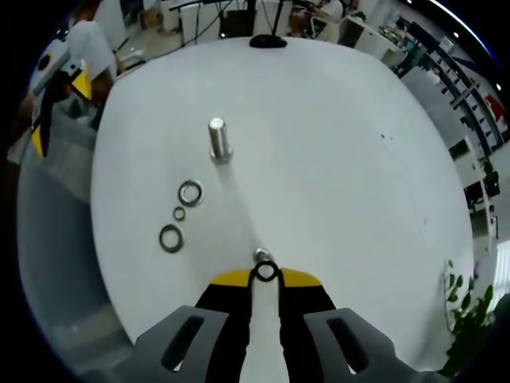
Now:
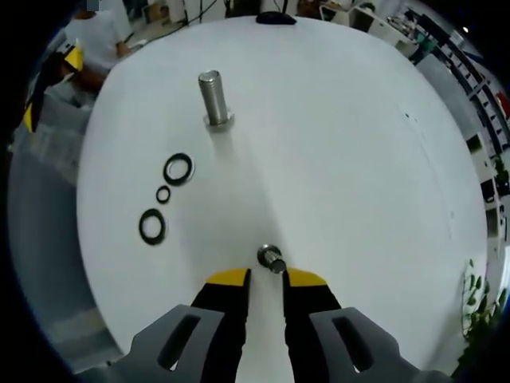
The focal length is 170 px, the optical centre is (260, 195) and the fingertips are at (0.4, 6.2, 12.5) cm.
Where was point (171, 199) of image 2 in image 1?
[186, 217]
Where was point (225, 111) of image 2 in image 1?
[227, 147]
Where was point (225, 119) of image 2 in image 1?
[227, 153]
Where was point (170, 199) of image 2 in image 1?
[185, 217]
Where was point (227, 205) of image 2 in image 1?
[230, 221]
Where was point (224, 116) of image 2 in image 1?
[226, 152]
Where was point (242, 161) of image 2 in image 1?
[241, 187]
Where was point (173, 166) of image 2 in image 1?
[186, 191]
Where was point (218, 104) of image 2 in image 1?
[222, 143]
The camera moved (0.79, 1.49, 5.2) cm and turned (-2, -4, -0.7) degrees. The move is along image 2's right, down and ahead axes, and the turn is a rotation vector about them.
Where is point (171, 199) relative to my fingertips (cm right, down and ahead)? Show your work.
Match in image 1: (186, 217)
Lens distortion: small
Without the rotation = (186, 217) rotated by (2, 4, 0.7) degrees = (200, 210)
Parallax in x = 200 - 171 = 29 px
Pixels from centre = 200 - 260 = -60 px
Depth = (focal length * move right - pixels from centre * move ahead) / parallax = (170 * 0.79 - (-60) * 5.2) / 29 = (134.3 - (-312)) / 29 = 446.3 / 29 = 15.4 cm
Right of the camera: about -9.0 cm
Down from the camera: about 0.4 cm
Offset = (right, down, depth) - fingertips = (-9.0, 0.4, 15.4) - (0.4, 6.2, 12.5) = (-9.4, -5.8, 2.9) cm
Between the fingers? no
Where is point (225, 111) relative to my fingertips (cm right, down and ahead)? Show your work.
Match in image 1: (227, 147)
Lens distortion: too large to triangulate
Depth by eye: about 14.7 cm
Right of the camera: about -3.4 cm
Down from the camera: about -8.1 cm
Offset = (right, down, depth) - fingertips = (-3.4, -8.1, 14.7) - (0.4, 6.2, 12.5) = (-3.8, -14.3, 2.2) cm
Between the fingers? no
